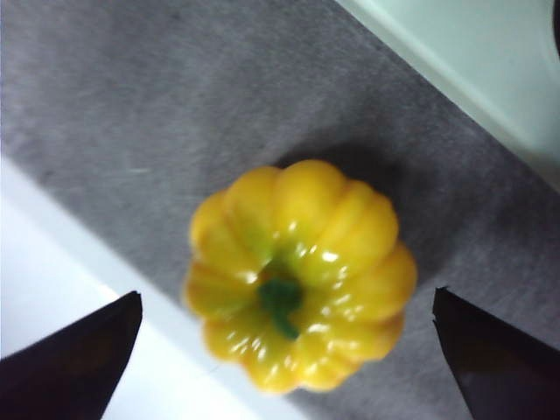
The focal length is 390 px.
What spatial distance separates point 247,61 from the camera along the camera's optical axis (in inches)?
6.30

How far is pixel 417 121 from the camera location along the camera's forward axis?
6.03 inches

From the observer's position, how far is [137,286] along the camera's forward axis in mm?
190

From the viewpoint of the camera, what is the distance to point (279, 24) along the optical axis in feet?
0.51

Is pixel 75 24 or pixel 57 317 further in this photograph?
pixel 57 317

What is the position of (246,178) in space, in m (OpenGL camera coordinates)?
(-0.014, 0.010, -0.132)

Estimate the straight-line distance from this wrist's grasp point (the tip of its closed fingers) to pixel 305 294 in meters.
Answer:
0.006

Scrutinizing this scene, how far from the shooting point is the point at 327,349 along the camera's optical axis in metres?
0.12

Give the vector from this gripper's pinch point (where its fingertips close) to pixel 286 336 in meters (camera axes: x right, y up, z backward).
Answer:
(-0.001, -0.011, -0.002)

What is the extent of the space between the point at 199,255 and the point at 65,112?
10.3 centimetres

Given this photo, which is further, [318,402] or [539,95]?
[318,402]

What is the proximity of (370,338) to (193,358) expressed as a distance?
0.11 metres

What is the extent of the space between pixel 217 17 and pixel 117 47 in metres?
0.05

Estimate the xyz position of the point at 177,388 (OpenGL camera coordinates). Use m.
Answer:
(-0.055, -0.089, -0.197)

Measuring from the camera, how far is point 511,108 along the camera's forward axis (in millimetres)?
139

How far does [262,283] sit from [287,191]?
30mm

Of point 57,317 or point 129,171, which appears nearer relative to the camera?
point 129,171

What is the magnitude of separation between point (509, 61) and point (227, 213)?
0.355ft

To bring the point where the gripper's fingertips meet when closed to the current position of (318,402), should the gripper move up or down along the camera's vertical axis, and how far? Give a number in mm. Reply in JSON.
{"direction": "down", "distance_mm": 62}

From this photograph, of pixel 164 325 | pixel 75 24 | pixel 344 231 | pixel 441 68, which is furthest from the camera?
pixel 164 325

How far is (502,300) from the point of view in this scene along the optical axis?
16.2 cm

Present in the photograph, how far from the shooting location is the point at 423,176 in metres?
0.16

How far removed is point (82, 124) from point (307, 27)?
0.11 metres

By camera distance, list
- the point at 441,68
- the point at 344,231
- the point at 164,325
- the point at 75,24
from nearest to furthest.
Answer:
the point at 344,231, the point at 441,68, the point at 75,24, the point at 164,325

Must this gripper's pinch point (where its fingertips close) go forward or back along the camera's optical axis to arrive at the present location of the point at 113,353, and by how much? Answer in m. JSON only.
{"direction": "back", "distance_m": 0.018}

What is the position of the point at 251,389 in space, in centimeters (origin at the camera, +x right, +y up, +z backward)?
(-1.7, -8.7, -19.0)

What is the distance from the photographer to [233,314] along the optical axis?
0.13 m
